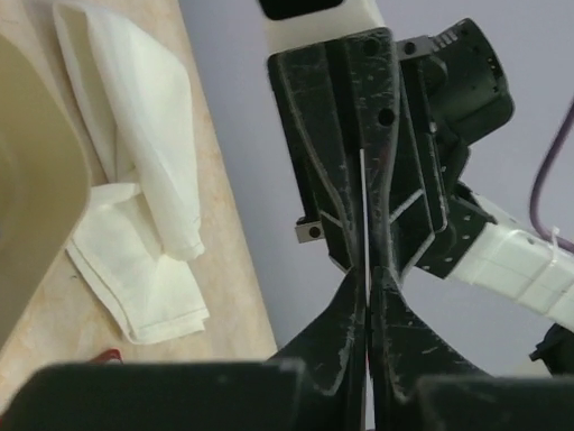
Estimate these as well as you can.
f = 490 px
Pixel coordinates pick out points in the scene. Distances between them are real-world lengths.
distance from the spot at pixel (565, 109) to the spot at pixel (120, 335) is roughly 67.9 centimeters
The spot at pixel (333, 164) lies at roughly 20.0 centimeters from the camera.
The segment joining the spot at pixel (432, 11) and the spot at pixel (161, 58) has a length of 42.2 centimeters.
